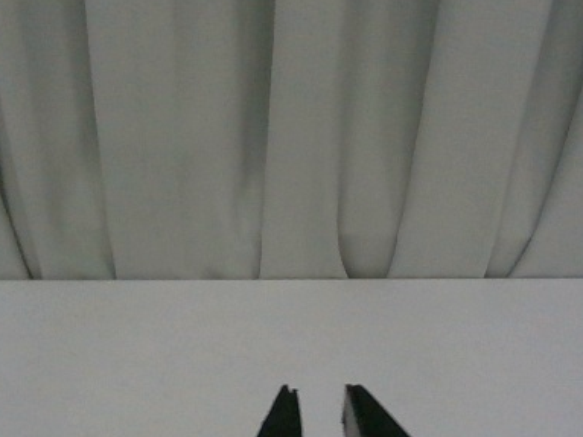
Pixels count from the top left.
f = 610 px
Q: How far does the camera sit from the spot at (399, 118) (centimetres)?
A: approximately 51.7 centimetres
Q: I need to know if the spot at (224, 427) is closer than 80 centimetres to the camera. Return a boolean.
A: true
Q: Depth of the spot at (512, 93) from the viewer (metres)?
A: approximately 0.485 metres
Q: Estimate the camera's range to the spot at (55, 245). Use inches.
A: approximately 22.3 inches
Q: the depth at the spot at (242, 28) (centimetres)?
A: approximately 46.6 centimetres
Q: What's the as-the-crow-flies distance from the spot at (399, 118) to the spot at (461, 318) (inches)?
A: approximately 7.6 inches
